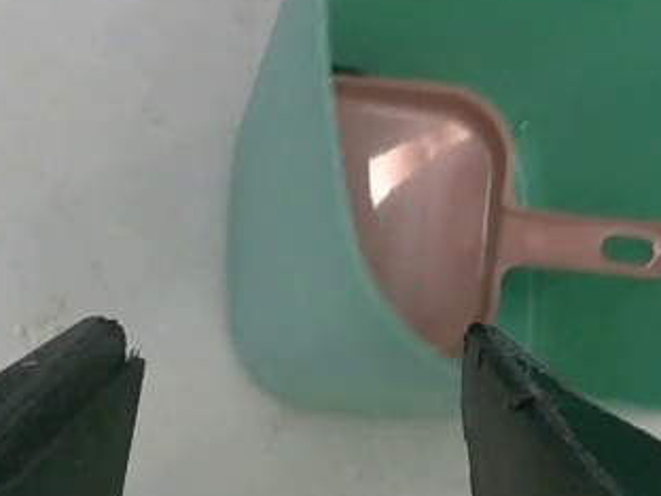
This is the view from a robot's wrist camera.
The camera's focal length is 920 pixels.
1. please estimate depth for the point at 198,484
around 18.0 inches
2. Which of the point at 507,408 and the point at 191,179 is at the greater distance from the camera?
the point at 191,179
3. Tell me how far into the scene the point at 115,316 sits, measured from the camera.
around 18.3 inches
